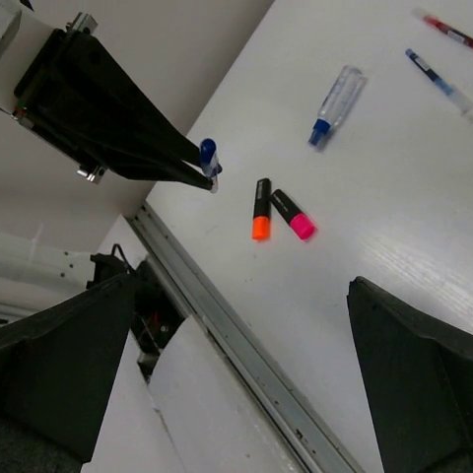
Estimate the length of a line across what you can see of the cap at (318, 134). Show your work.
Real span ~ 3.8 cm
Edges: (313, 145), (325, 121)
Span in pixels = sqrt((325 - 313)**2 + (145 - 121)**2) = 27 px
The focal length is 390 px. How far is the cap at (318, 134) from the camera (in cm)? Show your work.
Depth = focal length * real span / span in pixels = 390 * 3.8 / 27 = 54.9 cm
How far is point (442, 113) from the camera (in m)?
0.475
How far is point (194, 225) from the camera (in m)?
0.733
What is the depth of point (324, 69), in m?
0.647
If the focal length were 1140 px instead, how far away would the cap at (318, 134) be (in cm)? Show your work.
Depth = focal length * real span / span in pixels = 1140 * 3.8 / 27 = 160.4 cm
